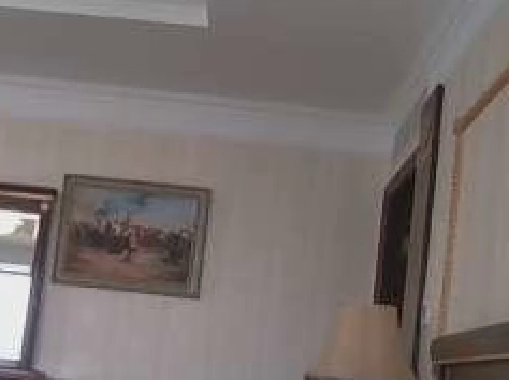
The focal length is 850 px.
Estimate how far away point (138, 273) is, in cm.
442.1
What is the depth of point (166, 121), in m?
4.496
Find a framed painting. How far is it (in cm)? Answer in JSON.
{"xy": [134, 235], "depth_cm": 444.1}
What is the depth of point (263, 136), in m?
4.477
